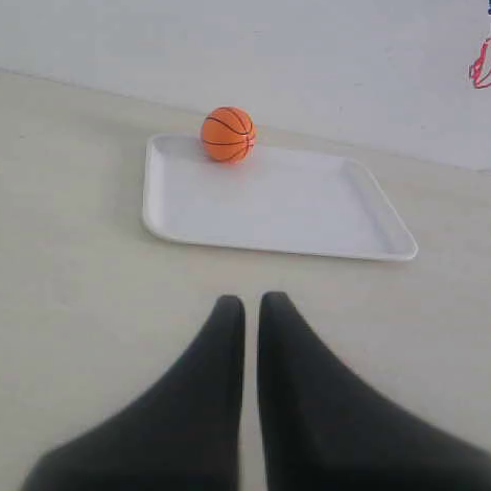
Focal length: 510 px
Test: the ball at (228, 133) width greater than 10 cm?
No
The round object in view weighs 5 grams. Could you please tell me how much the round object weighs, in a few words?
It weighs 5 grams.
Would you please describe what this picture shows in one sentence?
An orange ball with black lines sits at the back edge of a shallow white tray on a plain surface, with dark gripper fingers in the foreground.
From where this photo was taken, how far away is the ball at (228, 133)? Use cm.
The depth is 53.0 cm.
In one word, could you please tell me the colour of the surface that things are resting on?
Beige
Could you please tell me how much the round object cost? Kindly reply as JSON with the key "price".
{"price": "cannot be determined from the photo"}
